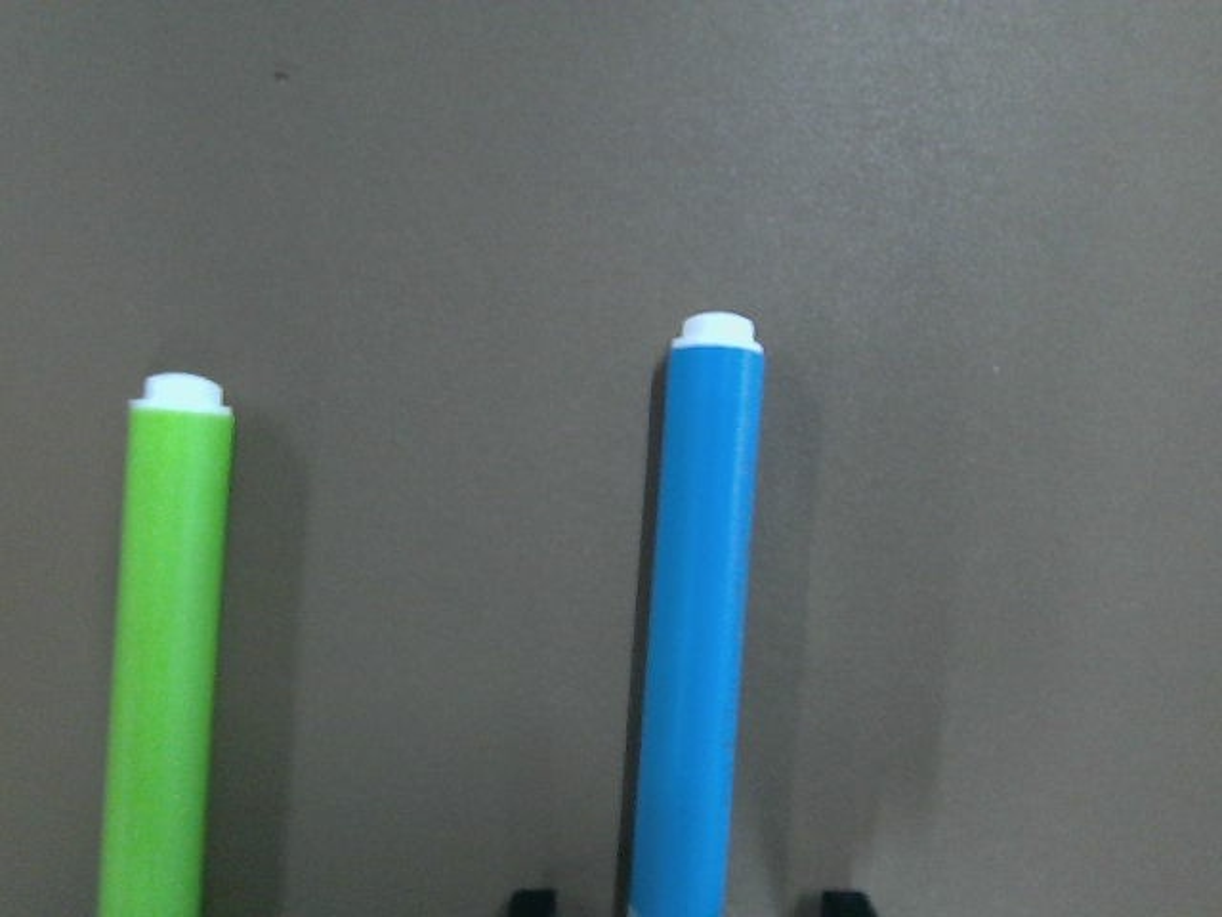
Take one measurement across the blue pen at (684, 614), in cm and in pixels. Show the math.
Real size ≈ 1.5 cm
Endpoints: (651, 612), (743, 619)
Size in the image = √((743 − 651)² + (619 − 612)²) = 92 px
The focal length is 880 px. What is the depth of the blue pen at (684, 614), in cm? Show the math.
Depth = focal length × real size ÷ size in the image = 880 × 1.5 ÷ 92 = 14.3 cm
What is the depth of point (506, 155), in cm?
15.3
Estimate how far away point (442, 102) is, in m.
0.153
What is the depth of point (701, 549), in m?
0.140
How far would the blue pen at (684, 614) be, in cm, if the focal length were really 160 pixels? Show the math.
Depth = focal length × real size ÷ size in the image = 160 × 1.5 ÷ 92 = 2.6 cm
